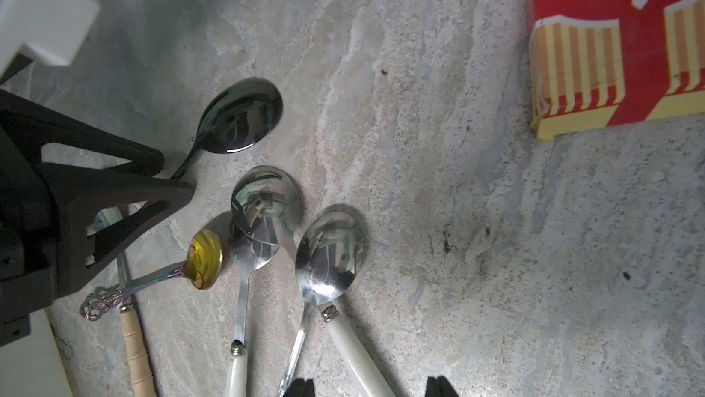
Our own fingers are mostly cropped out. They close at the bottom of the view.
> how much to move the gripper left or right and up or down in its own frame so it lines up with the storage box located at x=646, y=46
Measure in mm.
Right by 96 millimeters, up by 96 millimeters.
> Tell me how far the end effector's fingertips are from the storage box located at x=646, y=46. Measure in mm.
~145 millimeters.
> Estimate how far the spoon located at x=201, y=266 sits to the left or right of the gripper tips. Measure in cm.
Left by 10.1 centimeters.
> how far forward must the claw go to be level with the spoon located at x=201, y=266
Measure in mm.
~86 millimeters.
